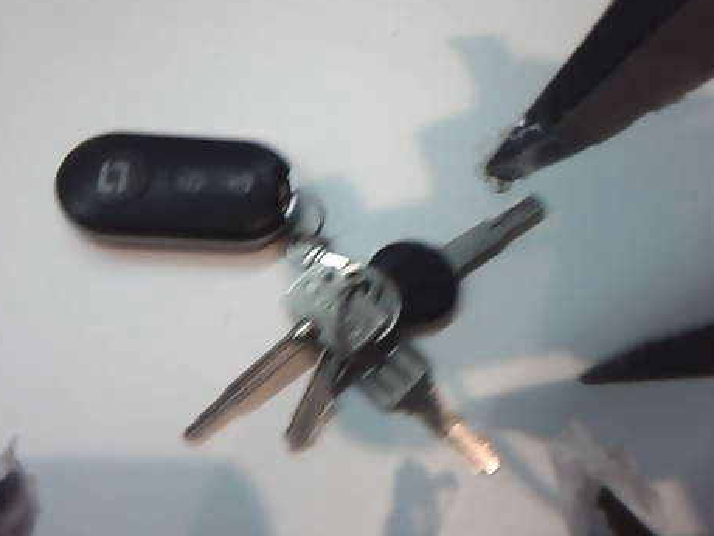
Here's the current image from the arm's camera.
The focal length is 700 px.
To tow the fob further from the centre of the photo, which side of it should the rope be tied to, right or left? left
If the thin key at (300, 337) and the fob traded places in a tray, with the thin key at (300, 337) moving to where the fob is, which way in the image would the thin key at (300, 337) move, left or right? left
Moving your eyes downward from the top of the picture, which do you hit first: the fob or the thin key at (300, 337)? the fob
Sweeping upward from the bottom border of the picture, would the thin key at (300, 337) be reached after the fob? no
